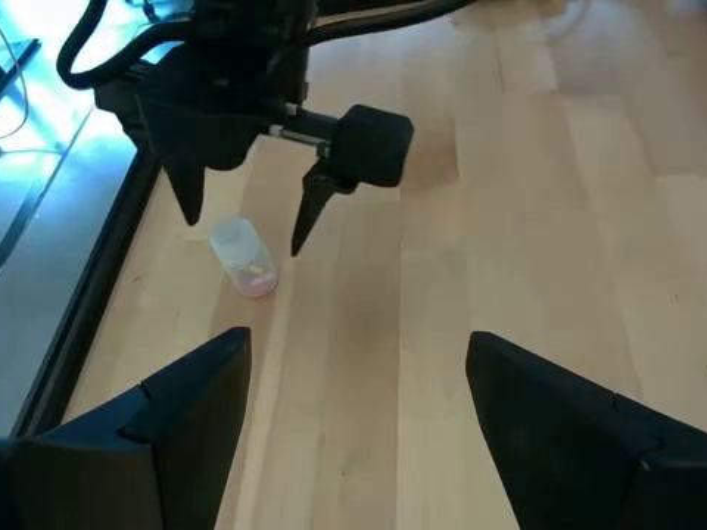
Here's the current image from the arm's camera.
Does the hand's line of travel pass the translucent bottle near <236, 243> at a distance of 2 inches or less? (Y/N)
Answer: N
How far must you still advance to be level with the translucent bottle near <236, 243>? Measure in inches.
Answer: 8.6 inches
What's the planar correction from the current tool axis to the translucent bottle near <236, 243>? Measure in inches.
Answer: 2.6 inches to the left, 1.6 inches down
